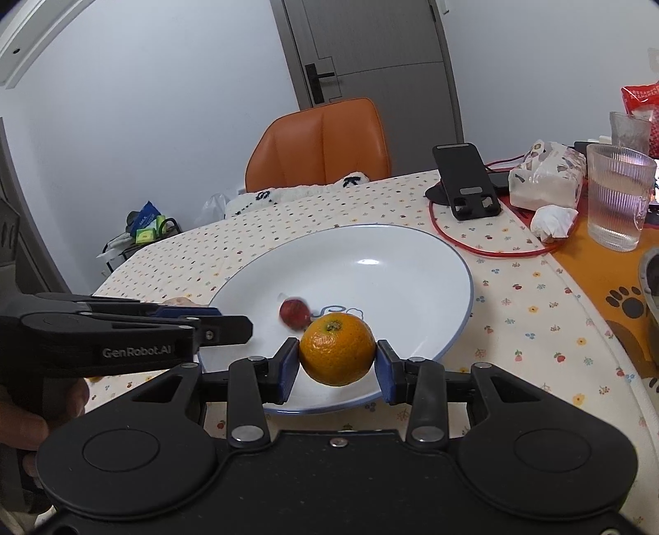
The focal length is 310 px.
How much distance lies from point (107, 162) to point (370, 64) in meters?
1.858

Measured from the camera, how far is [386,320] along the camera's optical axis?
0.760ft

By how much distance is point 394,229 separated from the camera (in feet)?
0.919

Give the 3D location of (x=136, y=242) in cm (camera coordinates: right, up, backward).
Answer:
(-132.7, 19.5, -169.5)

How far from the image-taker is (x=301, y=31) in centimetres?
129.2

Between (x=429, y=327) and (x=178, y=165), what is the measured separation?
1.975 metres

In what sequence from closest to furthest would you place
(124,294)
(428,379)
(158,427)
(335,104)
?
(158,427)
(428,379)
(124,294)
(335,104)

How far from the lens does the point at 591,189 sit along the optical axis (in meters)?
0.241

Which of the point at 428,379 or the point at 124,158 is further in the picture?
the point at 124,158

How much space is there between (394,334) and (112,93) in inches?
90.36

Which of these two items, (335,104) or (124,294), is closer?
(124,294)

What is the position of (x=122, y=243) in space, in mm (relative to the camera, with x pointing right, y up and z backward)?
(-1480, 198, -1724)

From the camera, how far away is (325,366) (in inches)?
4.79

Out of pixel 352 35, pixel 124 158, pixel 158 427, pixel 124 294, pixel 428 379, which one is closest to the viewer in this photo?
pixel 158 427

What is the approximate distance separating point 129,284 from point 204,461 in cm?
52.8

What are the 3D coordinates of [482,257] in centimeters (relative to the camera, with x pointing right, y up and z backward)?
(14.0, 1.5, -27.7)

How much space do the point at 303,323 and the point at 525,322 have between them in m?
0.172

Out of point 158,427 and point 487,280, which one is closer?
point 158,427

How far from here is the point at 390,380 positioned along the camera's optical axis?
0.099 metres

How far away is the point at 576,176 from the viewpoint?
0.272 m

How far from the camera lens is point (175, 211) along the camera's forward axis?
184.9cm

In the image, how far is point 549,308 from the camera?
19.4 centimetres

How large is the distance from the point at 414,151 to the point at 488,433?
183.1 cm
